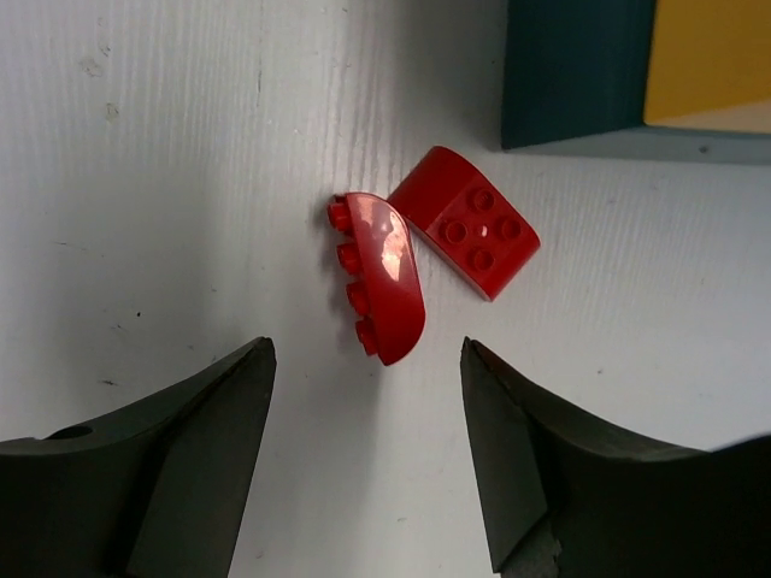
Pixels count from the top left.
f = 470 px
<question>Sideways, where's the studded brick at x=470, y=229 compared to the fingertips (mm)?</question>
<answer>Best guess: 38 mm to the right.</answer>
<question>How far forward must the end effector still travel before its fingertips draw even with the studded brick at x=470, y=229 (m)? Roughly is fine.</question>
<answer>0.05 m ahead.</answer>
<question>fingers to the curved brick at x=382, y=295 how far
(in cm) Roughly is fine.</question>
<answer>Distance is 2 cm.</answer>
